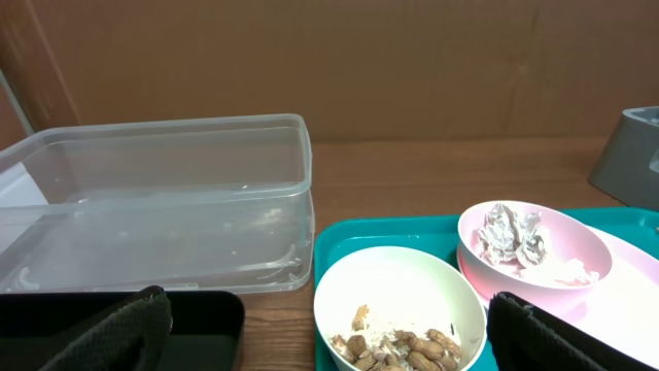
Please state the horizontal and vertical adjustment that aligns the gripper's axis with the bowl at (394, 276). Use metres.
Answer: right: 0.055m, down: 0.123m
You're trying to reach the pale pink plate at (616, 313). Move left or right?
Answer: right
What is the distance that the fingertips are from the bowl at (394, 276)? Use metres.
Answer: ~0.204m
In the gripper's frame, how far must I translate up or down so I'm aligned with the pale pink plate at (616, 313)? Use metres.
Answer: down: 0.145m
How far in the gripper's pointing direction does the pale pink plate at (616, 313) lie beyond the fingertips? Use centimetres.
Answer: ~13.2cm
